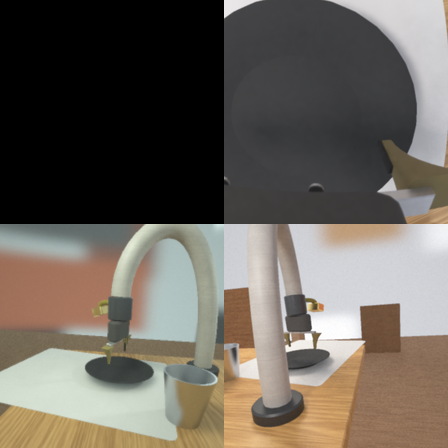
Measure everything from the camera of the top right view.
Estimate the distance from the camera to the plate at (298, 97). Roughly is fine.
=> 6 inches
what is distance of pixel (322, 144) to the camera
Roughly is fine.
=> 7 inches
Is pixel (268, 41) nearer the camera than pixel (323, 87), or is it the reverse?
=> Pixel (268, 41)
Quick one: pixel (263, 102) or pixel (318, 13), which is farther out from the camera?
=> Pixel (263, 102)
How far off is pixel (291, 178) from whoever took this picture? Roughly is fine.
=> 7 inches
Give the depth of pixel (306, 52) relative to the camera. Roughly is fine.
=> 6 inches
